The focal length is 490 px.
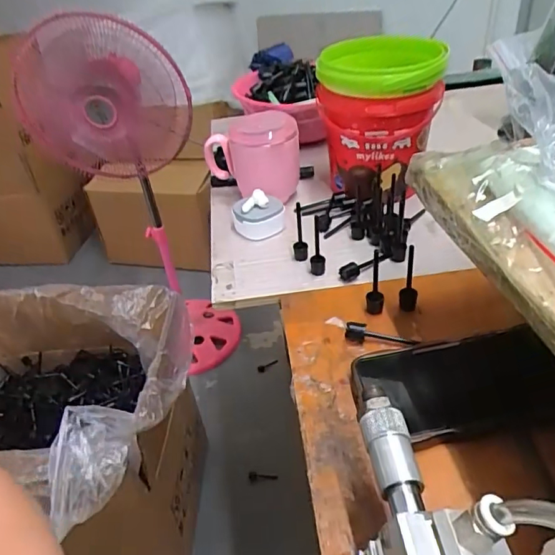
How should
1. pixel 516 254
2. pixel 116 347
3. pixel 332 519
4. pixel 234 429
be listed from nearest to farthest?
pixel 516 254
pixel 332 519
pixel 116 347
pixel 234 429

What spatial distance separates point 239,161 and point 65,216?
1391 millimetres

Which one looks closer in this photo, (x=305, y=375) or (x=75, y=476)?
(x=305, y=375)

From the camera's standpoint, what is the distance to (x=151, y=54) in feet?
3.014

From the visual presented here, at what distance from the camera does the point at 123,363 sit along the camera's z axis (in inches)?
39.71

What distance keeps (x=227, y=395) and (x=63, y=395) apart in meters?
0.449

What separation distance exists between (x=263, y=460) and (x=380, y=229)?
30.74 inches

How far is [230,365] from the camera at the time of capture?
134.1cm

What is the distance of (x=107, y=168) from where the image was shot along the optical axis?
1051 millimetres

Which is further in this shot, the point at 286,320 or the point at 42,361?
the point at 42,361

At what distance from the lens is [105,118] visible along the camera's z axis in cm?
96.4

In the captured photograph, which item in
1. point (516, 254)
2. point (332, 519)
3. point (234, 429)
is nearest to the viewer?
point (516, 254)

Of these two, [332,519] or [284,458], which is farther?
[284,458]

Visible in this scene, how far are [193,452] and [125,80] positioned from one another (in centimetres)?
77.0

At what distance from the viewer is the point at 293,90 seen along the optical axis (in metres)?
0.675

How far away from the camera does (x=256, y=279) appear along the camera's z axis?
496 mm

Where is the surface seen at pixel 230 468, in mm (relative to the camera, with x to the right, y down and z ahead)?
(-106, 431, 1116)

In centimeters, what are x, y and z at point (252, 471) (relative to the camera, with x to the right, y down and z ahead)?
(-5.5, 43.3, 110.6)

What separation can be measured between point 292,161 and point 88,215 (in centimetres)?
136.1

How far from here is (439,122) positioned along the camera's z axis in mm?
797

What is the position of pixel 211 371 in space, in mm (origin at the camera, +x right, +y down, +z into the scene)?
(-179, 253, 1333)

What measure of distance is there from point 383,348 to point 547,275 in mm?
166

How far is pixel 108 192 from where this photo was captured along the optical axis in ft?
5.352
